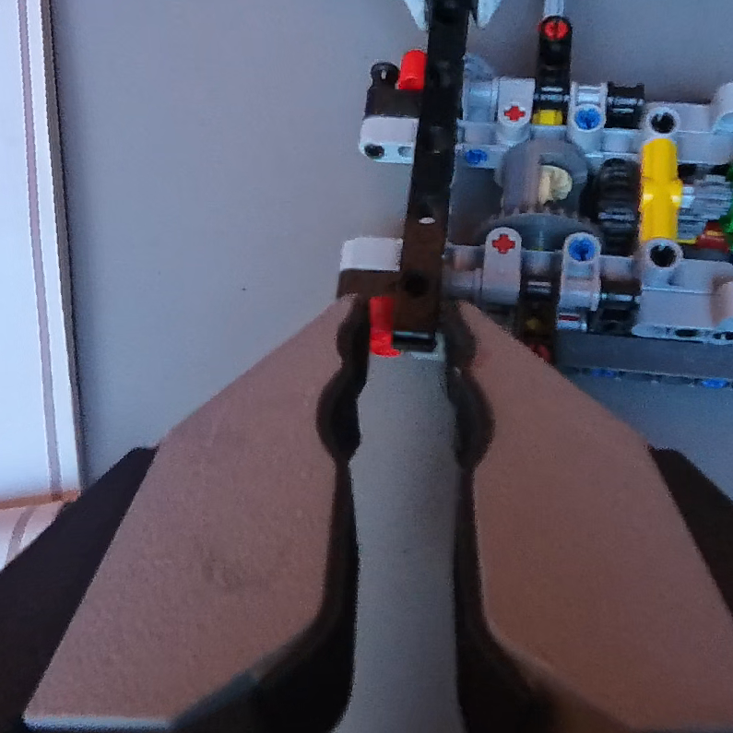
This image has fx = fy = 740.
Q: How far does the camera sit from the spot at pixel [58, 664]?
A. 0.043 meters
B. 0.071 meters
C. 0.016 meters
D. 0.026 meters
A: B.
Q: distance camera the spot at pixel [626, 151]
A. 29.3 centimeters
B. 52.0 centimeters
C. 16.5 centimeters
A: C.
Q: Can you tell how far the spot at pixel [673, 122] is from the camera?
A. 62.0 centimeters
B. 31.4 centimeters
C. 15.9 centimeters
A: C.
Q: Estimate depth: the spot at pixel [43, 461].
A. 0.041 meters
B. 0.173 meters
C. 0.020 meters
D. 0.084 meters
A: B.
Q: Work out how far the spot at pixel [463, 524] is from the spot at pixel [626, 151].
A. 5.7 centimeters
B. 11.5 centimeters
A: B.
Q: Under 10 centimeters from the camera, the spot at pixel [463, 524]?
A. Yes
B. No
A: A.
